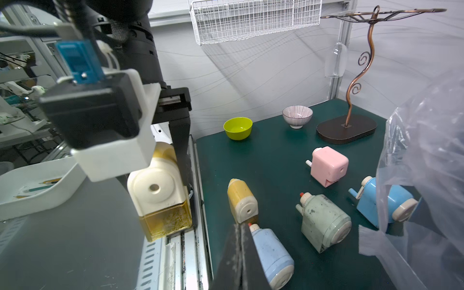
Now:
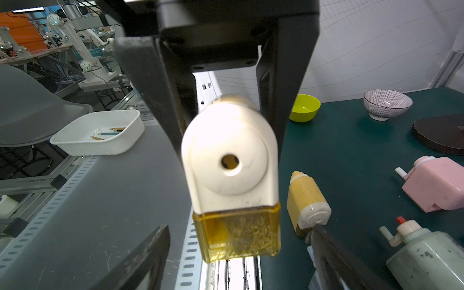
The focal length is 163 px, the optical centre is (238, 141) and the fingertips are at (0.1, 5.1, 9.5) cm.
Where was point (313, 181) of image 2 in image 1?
[243, 183]
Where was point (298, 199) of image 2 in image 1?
[232, 199]
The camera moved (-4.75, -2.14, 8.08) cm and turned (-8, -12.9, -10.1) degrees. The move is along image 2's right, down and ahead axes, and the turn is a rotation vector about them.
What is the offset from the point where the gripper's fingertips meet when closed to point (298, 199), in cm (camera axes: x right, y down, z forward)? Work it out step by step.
Match in image 1: (232, 199)
Lens distortion: small
Without the rotation = (232, 199) rotated by (8, 12.9, 10.1) degrees = (261, 176)
Shift in x = 261 − 298 = -37 px
Pixels from centre = 261 − 238 = 23 px
Depth = (focal length × move right − pixels from centre × move ahead) / shift = (163 × (-4.75) − 23 × 8.08) / (-37) = (-774.25 − 185.84) / (-37) = -960.09 / (-37) = 25.9 cm
Right of the camera ≈ 9.5 cm
Down from the camera ≈ 8.6 cm
Offset = (right, down, depth) − fingertips = (9.5, 8.6, 25.9) − (0.1, 5.1, 9.5) = (9.4, 3.5, 16.4) cm
Between the fingers? no
